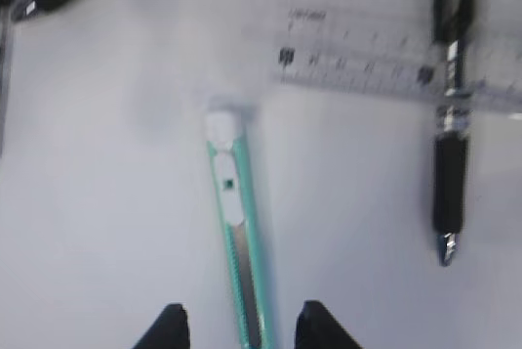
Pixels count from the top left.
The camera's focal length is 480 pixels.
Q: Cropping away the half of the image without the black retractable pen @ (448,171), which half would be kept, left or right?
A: Right.
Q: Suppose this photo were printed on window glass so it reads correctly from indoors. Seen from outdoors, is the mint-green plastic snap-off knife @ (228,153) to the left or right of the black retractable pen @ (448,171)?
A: Right.
